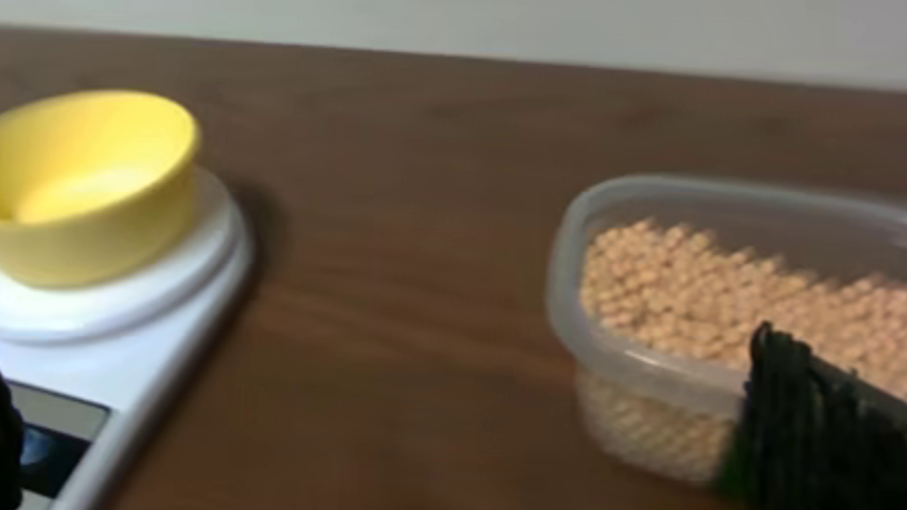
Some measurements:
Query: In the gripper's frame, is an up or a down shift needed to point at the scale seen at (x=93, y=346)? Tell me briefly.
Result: Move down.
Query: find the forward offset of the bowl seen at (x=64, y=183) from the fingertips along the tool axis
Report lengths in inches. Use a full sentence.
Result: Only counting the approach direction, the bowl seen at (x=64, y=183) is forward of the fingertip plane by 10.7 inches.
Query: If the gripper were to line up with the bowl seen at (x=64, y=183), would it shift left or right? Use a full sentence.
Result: Relative to my fingers, the bowl seen at (x=64, y=183) is on my left.
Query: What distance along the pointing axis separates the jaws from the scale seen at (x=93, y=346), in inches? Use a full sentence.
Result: The axial distance from the jaws to the scale seen at (x=93, y=346) is 7.2 inches.
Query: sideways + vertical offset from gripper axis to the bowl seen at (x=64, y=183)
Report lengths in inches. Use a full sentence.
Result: It's 6.3 inches left and 3.9 inches down in the gripper's frame.
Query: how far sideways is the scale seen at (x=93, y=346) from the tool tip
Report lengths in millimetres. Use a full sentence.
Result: Taken left-right from the claw, the scale seen at (x=93, y=346) is located 119 millimetres left.
